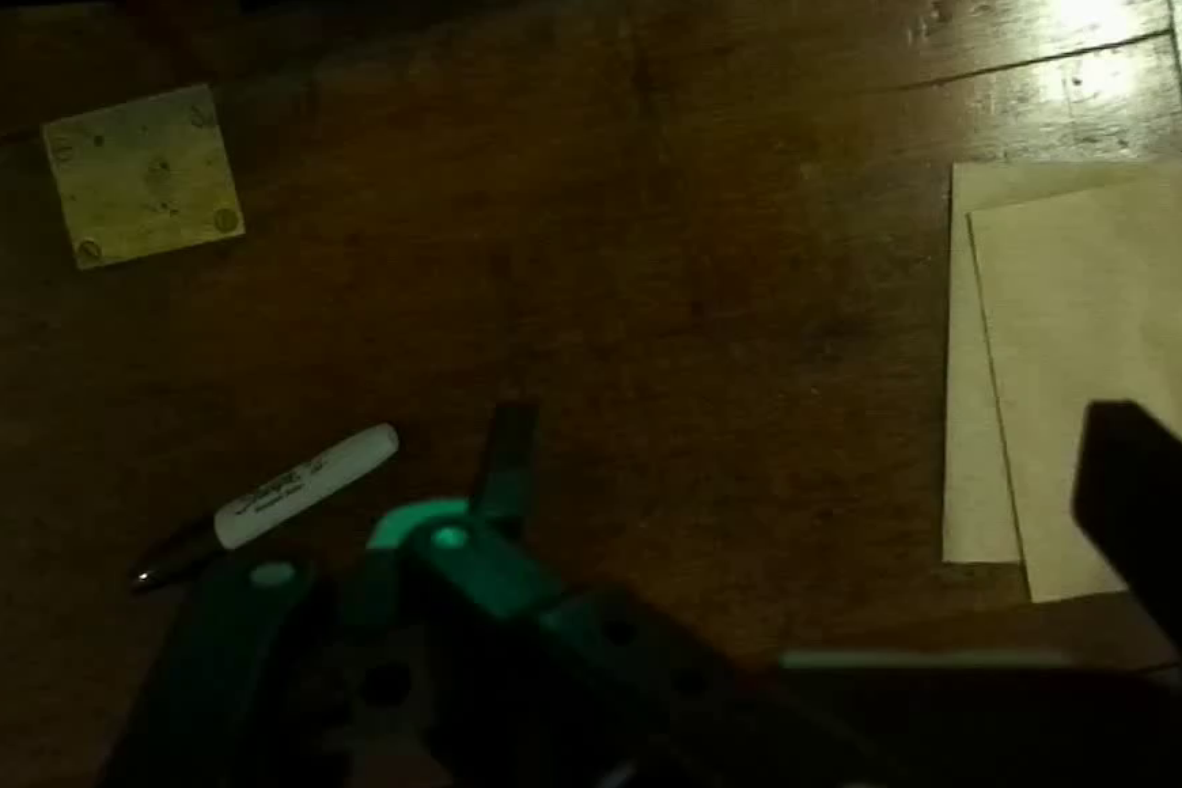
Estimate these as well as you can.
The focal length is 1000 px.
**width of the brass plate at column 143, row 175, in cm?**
8 centimetres

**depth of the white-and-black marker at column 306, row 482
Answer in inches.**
17 inches

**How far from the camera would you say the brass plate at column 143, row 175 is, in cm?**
42 centimetres

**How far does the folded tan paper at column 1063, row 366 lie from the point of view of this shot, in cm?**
40 centimetres

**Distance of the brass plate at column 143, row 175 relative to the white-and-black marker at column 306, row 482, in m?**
0.15 metres

